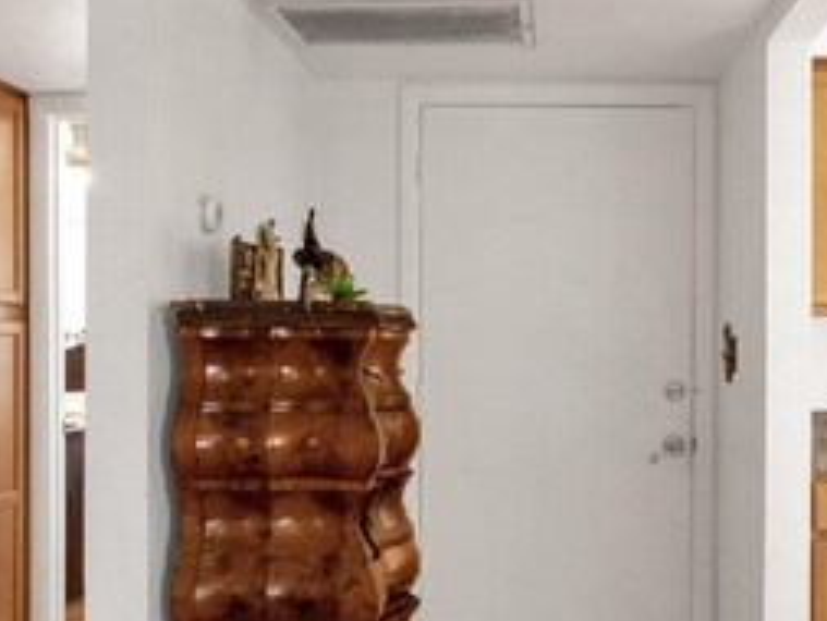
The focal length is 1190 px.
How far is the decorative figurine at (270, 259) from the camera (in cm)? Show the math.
Edge pixels: (271, 218), (271, 301)
True span ≈ 20.5 cm
Apparent span = 301 - 218 = 83 px
Distance = focal length × true span / apparent span = 1190 × 20.5 / 83 = 293.9 cm
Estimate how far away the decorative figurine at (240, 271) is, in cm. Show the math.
Edge pixels: (241, 235), (241, 300)
True span ≈ 15.1 cm
Apparent span = 300 - 235 = 65 px
Distance = focal length × true span / apparent span = 1190 × 15.1 / 65 = 276.4 cm
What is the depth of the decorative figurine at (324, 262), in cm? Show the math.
Edge pixels: (309, 208), (359, 300)
True span ≈ 24.5 cm
Apparent span = √((359 - 309)² + (300 - 208)²) = 105 px
Distance = focal length × true span / apparent span = 1190 × 24.5 / 105 = 277.7 cm
